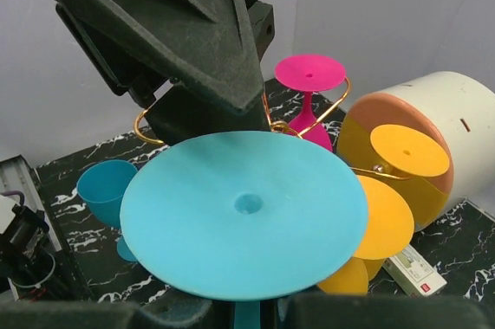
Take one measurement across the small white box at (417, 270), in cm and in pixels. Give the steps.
Real span ≈ 6.2 cm
Endpoints: (401, 287), (427, 261)
Span in the image = √((427 − 401)² + (287 − 261)²) = 37 px
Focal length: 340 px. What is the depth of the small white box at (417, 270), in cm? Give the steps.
Distance from the camera = focal length × real span / span in the image = 340 × 6.2 / 37 = 57.0 cm
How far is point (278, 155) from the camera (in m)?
0.119
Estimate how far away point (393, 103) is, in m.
0.501
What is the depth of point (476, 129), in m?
0.491
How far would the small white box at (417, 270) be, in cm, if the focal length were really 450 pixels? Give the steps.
Distance from the camera = focal length × real span / span in the image = 450 × 6.2 / 37 = 75.4 cm
